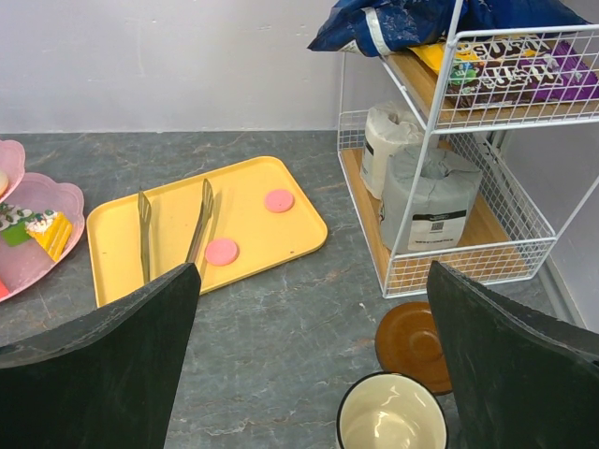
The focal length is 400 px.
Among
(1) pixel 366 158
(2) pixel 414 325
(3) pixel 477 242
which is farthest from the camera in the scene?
(1) pixel 366 158

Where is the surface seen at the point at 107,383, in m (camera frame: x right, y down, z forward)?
(-0.041, 0.034, 0.088)

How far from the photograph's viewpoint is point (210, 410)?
16.39 inches

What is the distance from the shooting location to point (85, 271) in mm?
547

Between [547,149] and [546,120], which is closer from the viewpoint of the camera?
[546,120]

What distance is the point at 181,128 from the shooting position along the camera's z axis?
0.772 m

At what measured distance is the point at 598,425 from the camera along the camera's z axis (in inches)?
2.34

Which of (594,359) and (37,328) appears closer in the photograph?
(594,359)

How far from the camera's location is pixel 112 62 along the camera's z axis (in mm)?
687

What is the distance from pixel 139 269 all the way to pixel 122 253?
43 mm

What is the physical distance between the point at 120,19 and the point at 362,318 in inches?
22.84

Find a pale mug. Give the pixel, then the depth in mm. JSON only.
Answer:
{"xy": [390, 421], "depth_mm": 388}

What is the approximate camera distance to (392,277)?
0.490 metres

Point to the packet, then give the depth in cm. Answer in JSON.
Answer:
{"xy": [521, 75], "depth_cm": 31.8}

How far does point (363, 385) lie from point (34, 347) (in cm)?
31.1

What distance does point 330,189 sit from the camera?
2.100 ft

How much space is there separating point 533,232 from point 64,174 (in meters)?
0.729

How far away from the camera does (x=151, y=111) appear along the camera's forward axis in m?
0.749

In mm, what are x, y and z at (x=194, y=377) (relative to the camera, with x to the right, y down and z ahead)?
(-113, 166, 441)
